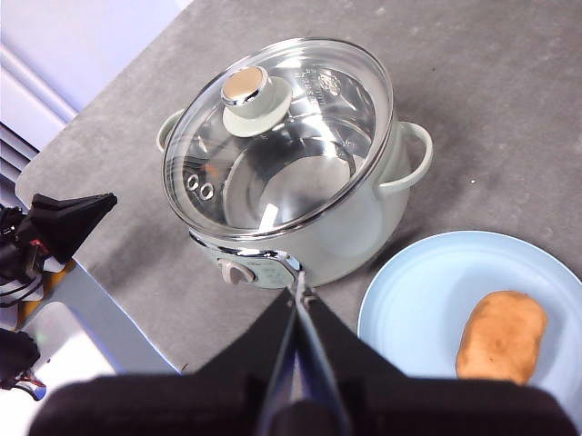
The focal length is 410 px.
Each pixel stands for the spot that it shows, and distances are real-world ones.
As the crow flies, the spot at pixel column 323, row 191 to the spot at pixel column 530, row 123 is 0.244 meters.
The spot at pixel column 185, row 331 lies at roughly 0.477 meters from the camera.
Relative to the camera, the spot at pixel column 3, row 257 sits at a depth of 0.418 meters.
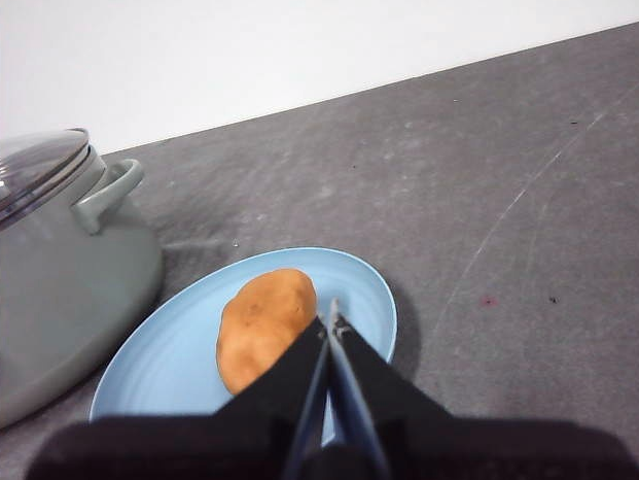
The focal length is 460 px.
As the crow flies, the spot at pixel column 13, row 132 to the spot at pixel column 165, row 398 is 0.932 meters.
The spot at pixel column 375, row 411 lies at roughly 0.080 meters from the camera.
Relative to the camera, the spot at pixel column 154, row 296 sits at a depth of 0.397 meters.
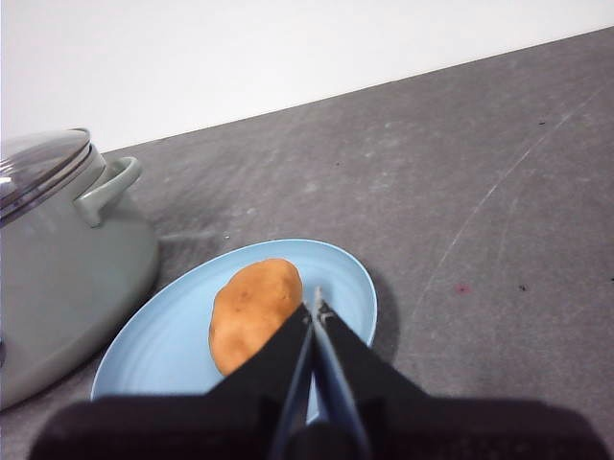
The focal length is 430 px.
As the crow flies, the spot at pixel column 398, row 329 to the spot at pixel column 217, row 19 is 0.668 meters.
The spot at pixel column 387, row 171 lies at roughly 0.475 meters from the camera.
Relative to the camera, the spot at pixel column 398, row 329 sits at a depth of 0.285 meters.
